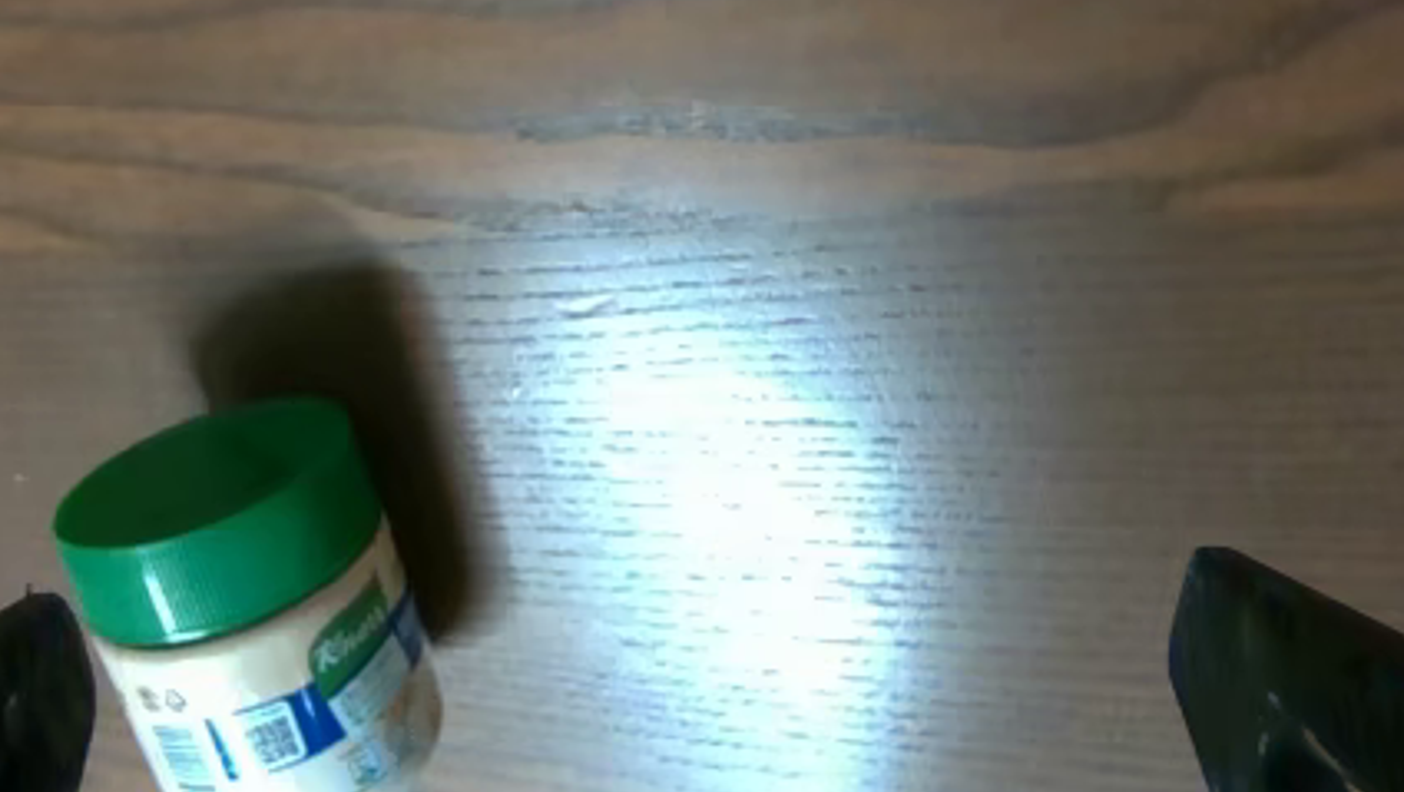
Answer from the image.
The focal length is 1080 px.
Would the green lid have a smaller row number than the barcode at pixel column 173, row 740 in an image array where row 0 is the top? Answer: yes
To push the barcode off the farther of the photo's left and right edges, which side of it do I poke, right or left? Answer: left
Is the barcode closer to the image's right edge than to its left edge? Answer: no
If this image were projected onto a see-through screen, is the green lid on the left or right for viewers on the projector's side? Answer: left
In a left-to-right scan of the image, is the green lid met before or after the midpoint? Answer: before
